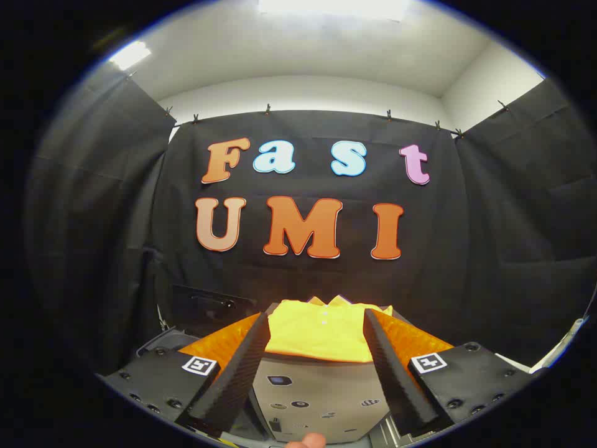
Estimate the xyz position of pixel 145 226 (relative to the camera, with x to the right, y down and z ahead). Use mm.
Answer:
(-885, 2, 932)

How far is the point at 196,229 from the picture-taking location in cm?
106.6

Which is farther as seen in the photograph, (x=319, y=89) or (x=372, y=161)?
(x=319, y=89)

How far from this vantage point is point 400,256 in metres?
0.928

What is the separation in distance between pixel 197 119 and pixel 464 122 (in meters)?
2.259

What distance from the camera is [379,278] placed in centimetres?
92.0

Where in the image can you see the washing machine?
(318, 404)

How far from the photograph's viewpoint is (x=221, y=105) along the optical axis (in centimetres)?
146.7

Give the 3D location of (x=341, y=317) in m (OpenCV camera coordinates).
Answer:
(0.112, 0.292, 0.496)

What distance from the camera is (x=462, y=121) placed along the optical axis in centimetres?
117.9

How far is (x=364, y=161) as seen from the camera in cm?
102.1

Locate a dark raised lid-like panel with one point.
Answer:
(206, 308)

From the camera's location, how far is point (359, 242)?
3.125ft

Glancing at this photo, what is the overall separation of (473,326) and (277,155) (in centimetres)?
164.7

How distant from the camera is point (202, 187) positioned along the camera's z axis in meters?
1.090

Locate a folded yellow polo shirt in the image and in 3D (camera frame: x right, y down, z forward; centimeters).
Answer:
(321, 335), at (4.8, 29.0, 39.9)

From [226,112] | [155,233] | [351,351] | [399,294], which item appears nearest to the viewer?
[351,351]

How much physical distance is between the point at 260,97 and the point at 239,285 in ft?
5.658

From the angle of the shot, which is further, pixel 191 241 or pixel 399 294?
pixel 191 241
